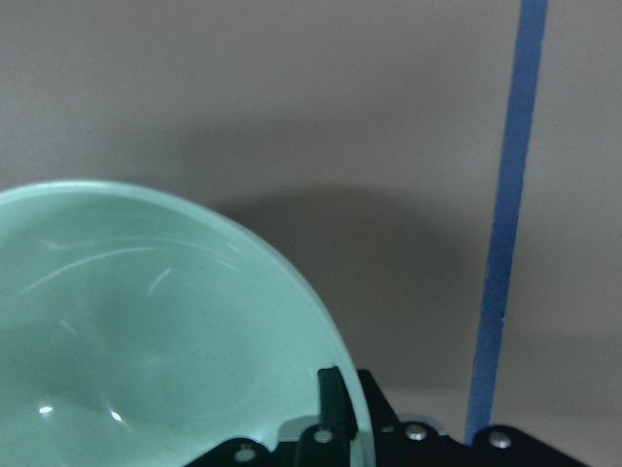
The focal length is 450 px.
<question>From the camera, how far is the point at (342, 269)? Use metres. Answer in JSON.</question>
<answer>{"value_m": 0.181}</answer>
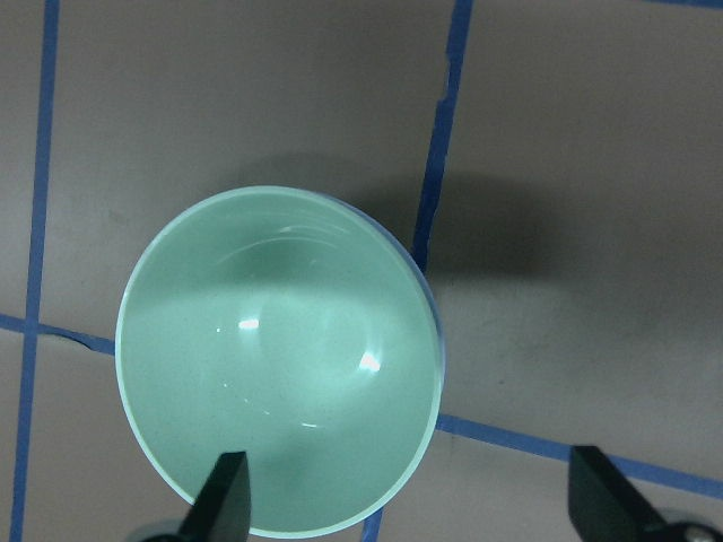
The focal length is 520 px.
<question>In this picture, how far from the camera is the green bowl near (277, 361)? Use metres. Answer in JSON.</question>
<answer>{"value_m": 0.290}</answer>
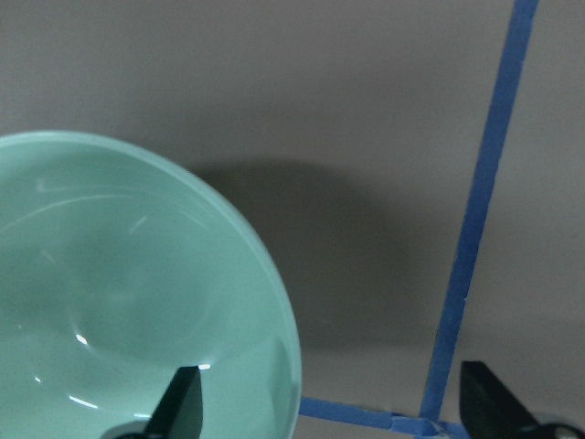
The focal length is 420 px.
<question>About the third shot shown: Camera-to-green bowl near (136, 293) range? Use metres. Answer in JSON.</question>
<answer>{"value_m": 0.193}</answer>
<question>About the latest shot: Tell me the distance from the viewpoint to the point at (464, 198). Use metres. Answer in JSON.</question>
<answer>{"value_m": 0.186}</answer>
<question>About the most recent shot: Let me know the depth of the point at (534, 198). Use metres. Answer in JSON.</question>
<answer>{"value_m": 0.184}</answer>
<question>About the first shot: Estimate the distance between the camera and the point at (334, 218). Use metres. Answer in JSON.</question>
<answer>{"value_m": 0.178}</answer>
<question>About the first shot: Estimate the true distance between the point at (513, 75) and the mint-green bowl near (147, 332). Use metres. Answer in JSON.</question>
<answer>{"value_m": 0.170}</answer>
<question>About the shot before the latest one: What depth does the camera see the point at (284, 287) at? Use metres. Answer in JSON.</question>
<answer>{"value_m": 0.286}</answer>
